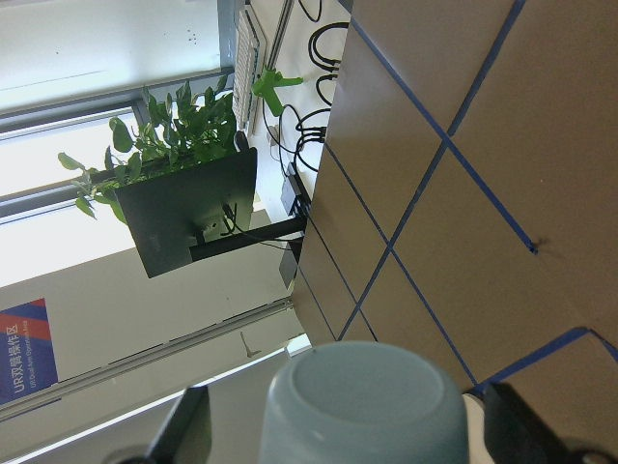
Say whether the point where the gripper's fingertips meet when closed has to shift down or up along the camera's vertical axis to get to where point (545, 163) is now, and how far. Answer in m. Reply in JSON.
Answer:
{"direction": "up", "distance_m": 0.119}

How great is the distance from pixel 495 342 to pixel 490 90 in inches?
11.81

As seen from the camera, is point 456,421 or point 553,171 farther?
point 553,171

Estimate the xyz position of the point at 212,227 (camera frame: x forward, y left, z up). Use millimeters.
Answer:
(1195, 261, 12)

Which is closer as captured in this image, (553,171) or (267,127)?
(553,171)

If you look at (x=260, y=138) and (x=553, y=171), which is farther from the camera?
(x=260, y=138)

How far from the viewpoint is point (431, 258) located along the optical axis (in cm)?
62.1

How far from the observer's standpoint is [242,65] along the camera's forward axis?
1.282 m

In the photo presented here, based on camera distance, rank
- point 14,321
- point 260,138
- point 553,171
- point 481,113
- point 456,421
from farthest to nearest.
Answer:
point 14,321 → point 260,138 → point 481,113 → point 553,171 → point 456,421

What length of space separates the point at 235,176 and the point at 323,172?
271mm

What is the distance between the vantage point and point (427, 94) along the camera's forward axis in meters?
0.521

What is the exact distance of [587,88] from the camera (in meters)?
0.347

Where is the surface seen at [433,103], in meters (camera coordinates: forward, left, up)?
(0.518, -0.141, 0.148)

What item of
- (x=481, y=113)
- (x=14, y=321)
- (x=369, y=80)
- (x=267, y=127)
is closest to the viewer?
(x=481, y=113)

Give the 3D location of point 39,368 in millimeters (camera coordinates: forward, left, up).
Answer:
(2254, 1370, -689)

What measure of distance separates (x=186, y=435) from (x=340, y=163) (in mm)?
698

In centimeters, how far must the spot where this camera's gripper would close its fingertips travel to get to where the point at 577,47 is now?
33.4

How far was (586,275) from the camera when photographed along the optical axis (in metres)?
0.401

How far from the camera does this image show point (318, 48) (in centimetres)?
81.3

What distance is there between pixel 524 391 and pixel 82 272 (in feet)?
8.299

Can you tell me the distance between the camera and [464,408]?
12.6cm

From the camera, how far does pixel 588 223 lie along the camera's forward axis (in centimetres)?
38.3

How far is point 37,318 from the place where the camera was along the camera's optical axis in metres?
2.377

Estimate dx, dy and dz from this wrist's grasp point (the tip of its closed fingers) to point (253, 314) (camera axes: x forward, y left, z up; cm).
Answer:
(119.3, 18.5, -19.1)

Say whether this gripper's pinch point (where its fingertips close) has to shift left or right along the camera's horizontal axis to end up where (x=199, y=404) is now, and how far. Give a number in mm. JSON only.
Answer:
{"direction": "left", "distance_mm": 45}

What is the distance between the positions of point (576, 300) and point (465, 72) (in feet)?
0.808

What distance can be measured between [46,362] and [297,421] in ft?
8.563
